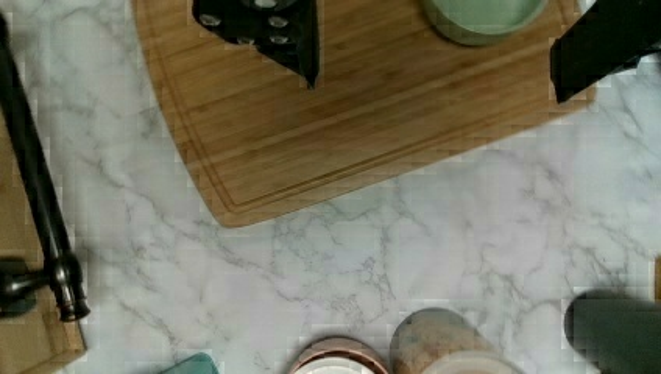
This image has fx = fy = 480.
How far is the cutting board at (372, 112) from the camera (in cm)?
48.2
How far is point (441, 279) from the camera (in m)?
0.492
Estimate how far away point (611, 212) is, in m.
0.494
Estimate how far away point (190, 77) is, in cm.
48.2
